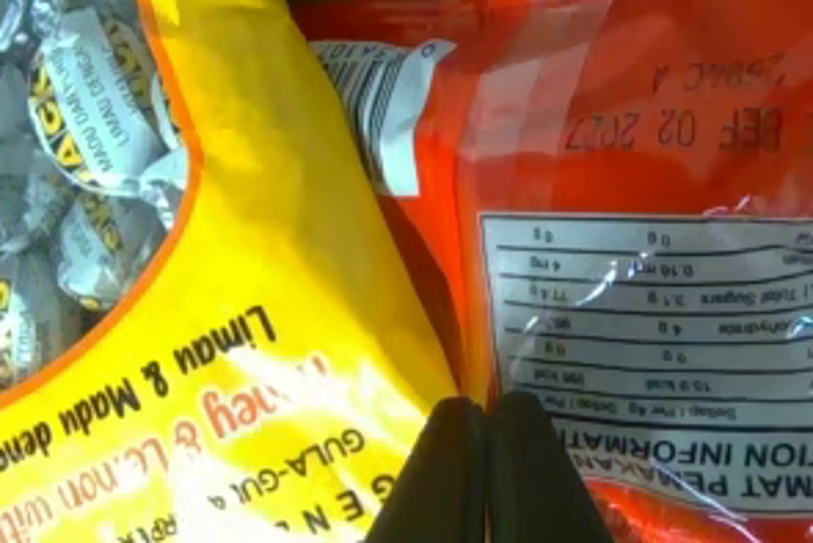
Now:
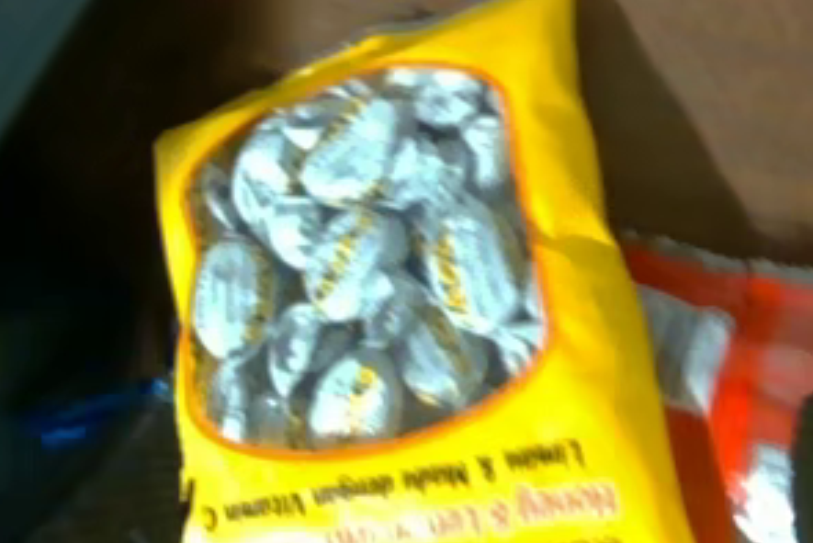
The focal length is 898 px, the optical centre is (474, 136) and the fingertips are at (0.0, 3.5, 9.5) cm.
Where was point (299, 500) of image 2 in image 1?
out of view
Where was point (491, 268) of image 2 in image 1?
[104, 94]
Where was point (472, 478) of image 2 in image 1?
[141, 397]
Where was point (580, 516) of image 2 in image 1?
[289, 410]
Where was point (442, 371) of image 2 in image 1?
[93, 259]
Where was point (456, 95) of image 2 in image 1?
out of view
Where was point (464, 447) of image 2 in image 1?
[121, 358]
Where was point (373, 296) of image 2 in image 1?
out of view
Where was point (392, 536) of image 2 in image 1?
[69, 502]
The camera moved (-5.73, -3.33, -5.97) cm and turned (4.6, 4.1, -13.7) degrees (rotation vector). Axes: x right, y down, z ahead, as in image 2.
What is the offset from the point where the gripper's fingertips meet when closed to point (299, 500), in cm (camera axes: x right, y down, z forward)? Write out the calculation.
Same point in image 1: out of view, so can't triangulate
Depth ≈ 18.6 cm
Right of the camera = (x - centre x) * depth / focal length = (299 - 474) * 18.6 / 898 = -3.6 cm
Down from the camera = (y - centre y) * depth / focal length = (500 - 136) * 18.6 / 898 = 7.5 cm
Offset = (right, down, depth) - fingertips = (-3.6, 7.5, 18.6) - (0.0, 3.5, 9.5) = (-3.6, 4.0, 9.1) cm
Between the fingers? no
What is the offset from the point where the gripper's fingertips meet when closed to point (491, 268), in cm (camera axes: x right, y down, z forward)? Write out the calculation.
Same point in image 1: (104, 94)
Lens distortion: small
Without the rotation = (104, 94) rotated by (-4.6, -4.1, 13.7) degrees = (42, 69)
Shift in x = 42 - 491 = -449 px
Pixels from centre = 42 - 474 = -432 px
Depth = (focal length * move right - pixels from centre * move ahead) / shift = (898 * (-5.73) - (-432) * (-5.97)) / (-449) = (-5145.54 - 2579.04) / (-449) = -7724.58 / (-449) = 17.2 cm
Right of the camera = (x - centre x) * depth / focal length = (491 - 474) * 17.2 / 898 = 0.3 cm
Down from the camera = (y - centre y) * depth / focal length = (268 - 136) * 17.2 / 898 = 2.5 cm
Offset = (right, down, depth) - fingertips = (0.3, 2.5, 17.2) - (0.0, 3.5, 9.5) = (0.3, -1.0, 7.7) cm
Between the fingers? no
